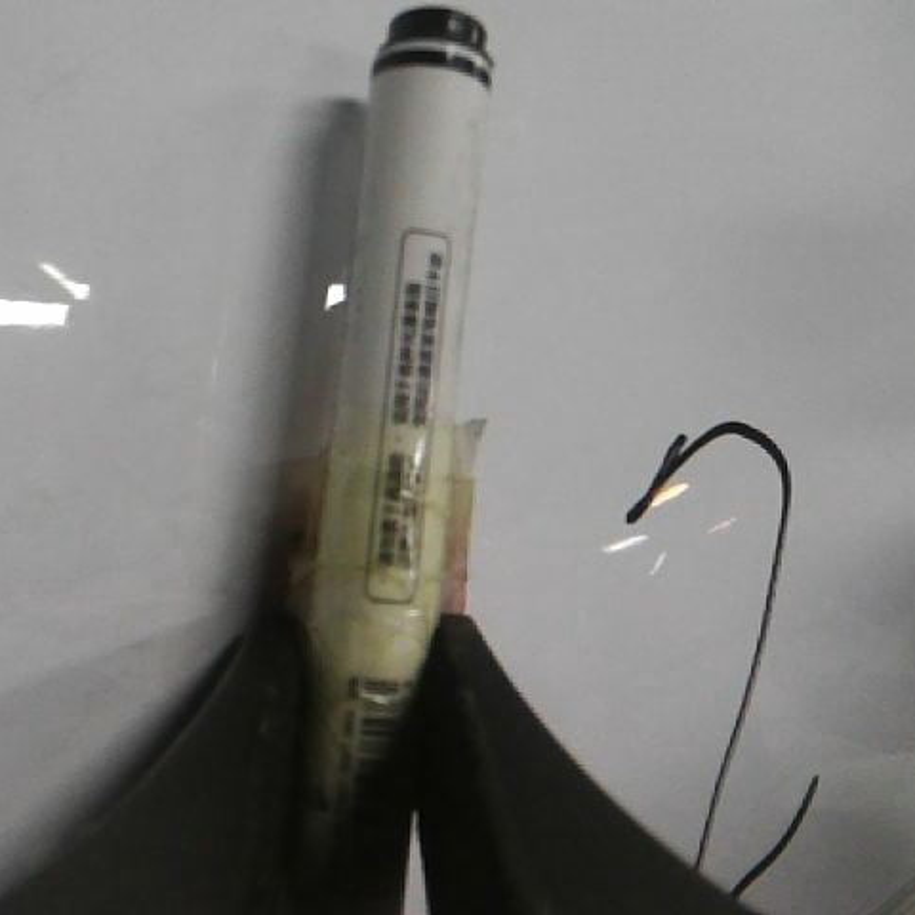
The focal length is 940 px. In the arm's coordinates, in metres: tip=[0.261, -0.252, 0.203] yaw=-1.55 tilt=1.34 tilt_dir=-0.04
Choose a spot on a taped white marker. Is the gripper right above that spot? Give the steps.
Taped white marker: at (412, 382)
Where the gripper would land: (362, 687)
Error right in the image ≈ -0.008 m, after correcting for the viewing angle (in raw pixels, the point is right of the landing spot)
Error up in the image ≈ 0.004 m
Image right, in the arm's axes = (cos(yaw), sin(yaw)) = (cos(-1.55), sin(-1.55)) = (0.021, -1.000)
Image up, in the arm's axes = (-sin(yaw), cos(yaw)) = (1.000, 0.021)
Move = error right × image right + error up × image up = -0.008 × (0.021, -1.000) + 0.004 × (1.000, 0.021) = (0.004, 0.008) m
New position = tip + move = (0.261, -0.252) + (0.004, 0.008) = (0.265, -0.244) m
Length of the move = √(0.004² + 0.008²) = 0.009 m
Lined up (within 0.02 m)? 0.009 < 0.02, so yes
